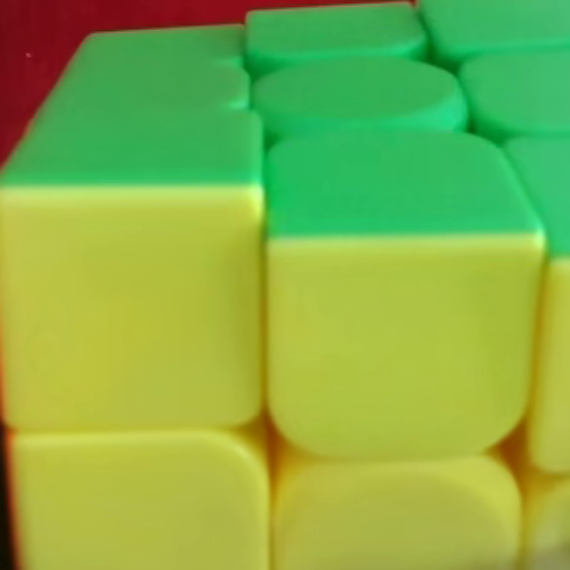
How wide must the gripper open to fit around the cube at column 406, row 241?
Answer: Roughly 1.7 cm
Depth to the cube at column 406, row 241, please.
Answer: Roughly 7.0 cm
